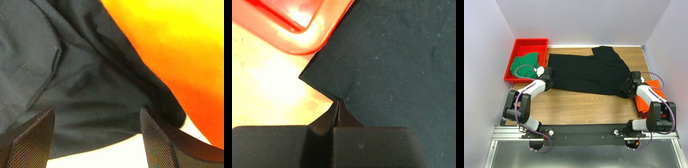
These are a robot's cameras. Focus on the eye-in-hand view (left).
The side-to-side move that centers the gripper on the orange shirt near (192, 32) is 0.035 m to the right.
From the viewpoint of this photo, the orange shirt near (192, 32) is 0.073 m away.
